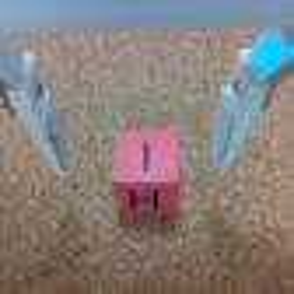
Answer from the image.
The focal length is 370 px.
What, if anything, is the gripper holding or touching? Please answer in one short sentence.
The gripper is not holding anything, as its fingers are open.
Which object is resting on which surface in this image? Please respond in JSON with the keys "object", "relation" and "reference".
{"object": "pink block", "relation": "on", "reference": "brown speckled surface"}
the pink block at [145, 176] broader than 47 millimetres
nope
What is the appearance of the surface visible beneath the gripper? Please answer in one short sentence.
The surface is brown and speckled, resembling cork.
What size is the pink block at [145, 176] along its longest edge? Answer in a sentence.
I'd say 48 millimetres.
